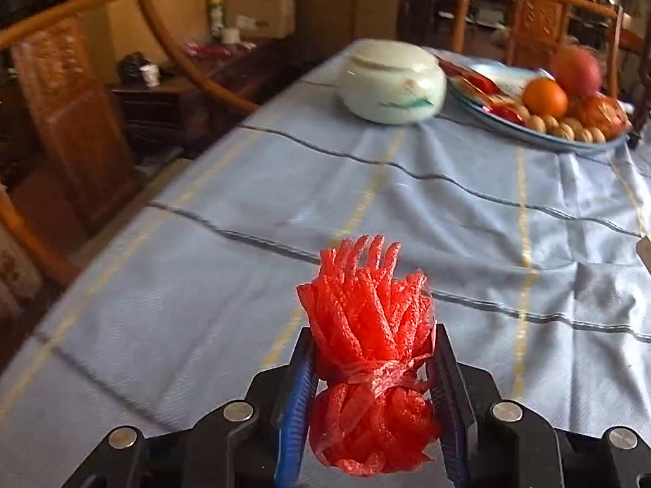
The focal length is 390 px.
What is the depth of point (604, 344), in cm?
25.5
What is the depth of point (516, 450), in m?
0.063
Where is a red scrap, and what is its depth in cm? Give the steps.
Position in the image: (371, 321)
Endpoints: (317, 360), (431, 350)
Apparent span = √((431 − 317)² + (360 − 350)²) = 114 px
True span ≈ 3.2 cm
Depth = focal length × true span / apparent span = 390 × 3.2 / 114 = 10.9 cm
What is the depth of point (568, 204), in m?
0.386
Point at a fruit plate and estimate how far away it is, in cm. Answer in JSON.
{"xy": [511, 78], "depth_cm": 63.0}
